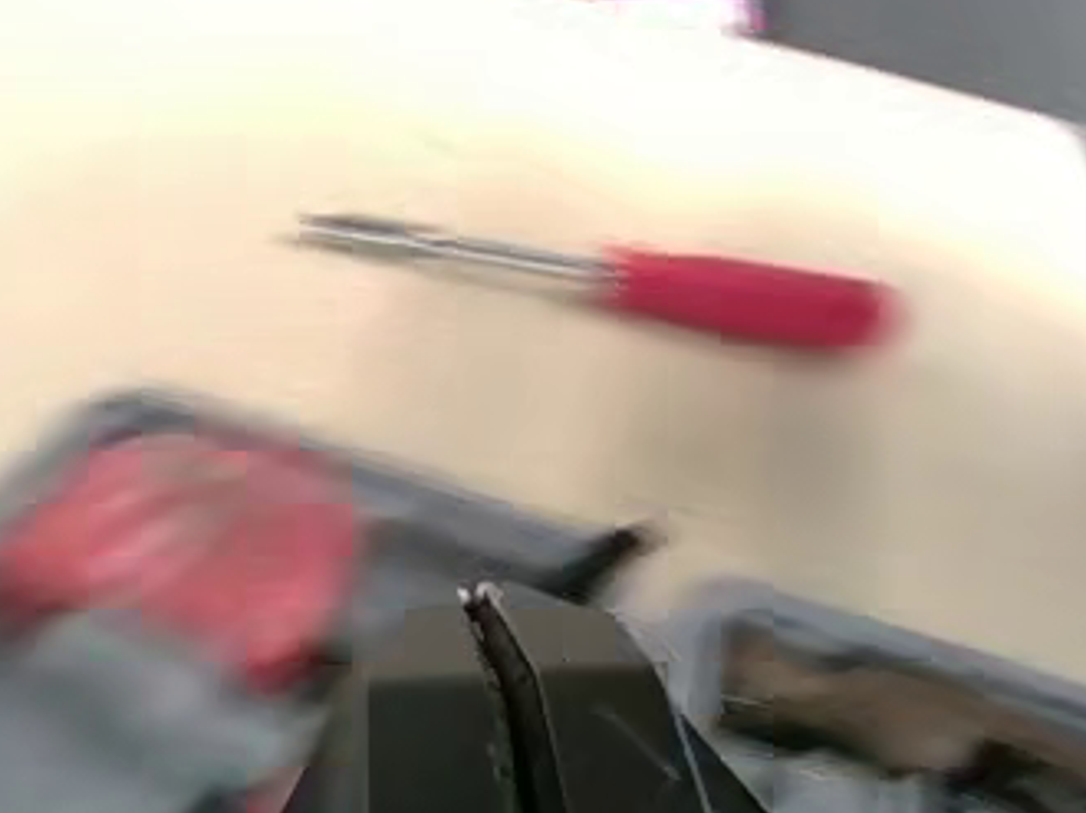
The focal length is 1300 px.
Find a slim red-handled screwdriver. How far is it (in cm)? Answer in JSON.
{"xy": [728, 297], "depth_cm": 36.9}
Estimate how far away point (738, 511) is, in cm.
30.4
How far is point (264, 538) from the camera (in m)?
0.240
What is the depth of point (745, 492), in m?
0.311
